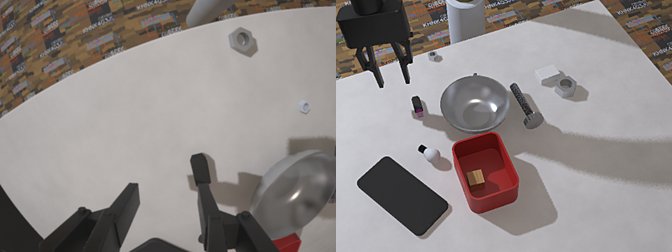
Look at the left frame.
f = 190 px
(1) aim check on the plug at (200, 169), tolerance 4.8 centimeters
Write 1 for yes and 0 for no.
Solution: 1
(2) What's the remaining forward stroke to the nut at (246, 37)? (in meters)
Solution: 0.032 meters
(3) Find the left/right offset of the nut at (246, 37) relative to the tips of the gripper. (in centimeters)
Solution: 6.8 centimeters to the right
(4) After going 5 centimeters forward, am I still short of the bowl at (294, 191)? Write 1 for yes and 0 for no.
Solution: 1
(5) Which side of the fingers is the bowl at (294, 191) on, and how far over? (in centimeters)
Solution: 16.8 centimeters to the right
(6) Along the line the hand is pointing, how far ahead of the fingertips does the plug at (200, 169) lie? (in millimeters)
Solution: 50 millimeters
